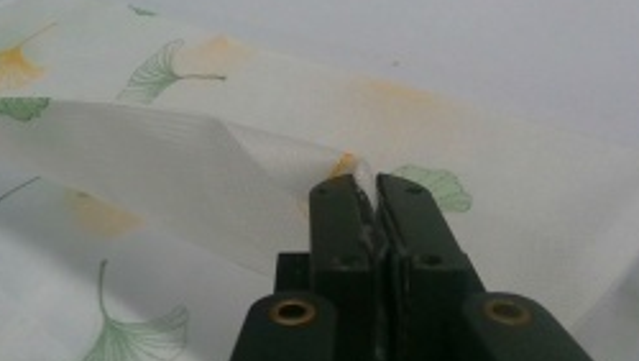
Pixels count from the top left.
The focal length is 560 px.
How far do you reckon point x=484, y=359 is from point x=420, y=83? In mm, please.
Around 220mm.
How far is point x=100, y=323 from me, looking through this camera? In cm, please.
The camera is 21.4cm from point x=100, y=323.
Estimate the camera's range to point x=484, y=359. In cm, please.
It's about 6.5cm away.
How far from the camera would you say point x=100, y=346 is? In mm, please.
207mm.
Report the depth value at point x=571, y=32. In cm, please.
Approximately 27.7cm.
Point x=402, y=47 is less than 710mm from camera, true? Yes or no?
yes
